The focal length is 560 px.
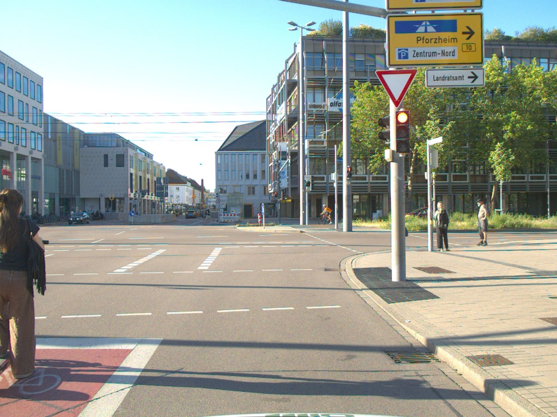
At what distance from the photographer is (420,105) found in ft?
198

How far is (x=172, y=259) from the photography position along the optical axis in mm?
15885

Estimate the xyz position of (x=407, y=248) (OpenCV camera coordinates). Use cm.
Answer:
(457, 135, 1998)

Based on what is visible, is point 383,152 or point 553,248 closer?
point 553,248

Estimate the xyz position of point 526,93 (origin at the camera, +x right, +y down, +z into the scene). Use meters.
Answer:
(25.55, -11.30, 57.87)

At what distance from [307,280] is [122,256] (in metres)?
7.80

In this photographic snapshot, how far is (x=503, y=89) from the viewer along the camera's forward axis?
69724mm

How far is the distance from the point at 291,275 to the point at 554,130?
57760 mm

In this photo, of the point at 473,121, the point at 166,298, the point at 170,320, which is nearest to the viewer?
the point at 170,320

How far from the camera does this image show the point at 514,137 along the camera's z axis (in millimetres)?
53965

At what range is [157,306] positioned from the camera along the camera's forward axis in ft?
27.7

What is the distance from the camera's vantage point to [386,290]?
10.0 meters

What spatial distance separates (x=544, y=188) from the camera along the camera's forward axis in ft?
227

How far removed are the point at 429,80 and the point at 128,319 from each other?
283 inches

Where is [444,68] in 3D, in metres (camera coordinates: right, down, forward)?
(3.31, -2.67, 11.19)

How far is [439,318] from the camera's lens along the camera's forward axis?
7.55 meters

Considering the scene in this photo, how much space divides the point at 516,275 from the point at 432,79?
4.16 metres

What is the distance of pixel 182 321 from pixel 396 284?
493 centimetres

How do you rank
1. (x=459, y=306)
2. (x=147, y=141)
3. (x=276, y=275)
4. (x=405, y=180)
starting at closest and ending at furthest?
(x=459, y=306) → (x=276, y=275) → (x=147, y=141) → (x=405, y=180)

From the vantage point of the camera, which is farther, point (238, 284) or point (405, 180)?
point (405, 180)

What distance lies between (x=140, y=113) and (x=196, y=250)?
1682 cm

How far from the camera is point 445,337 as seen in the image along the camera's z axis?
6.35 metres

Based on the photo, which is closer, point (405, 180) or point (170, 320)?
point (170, 320)
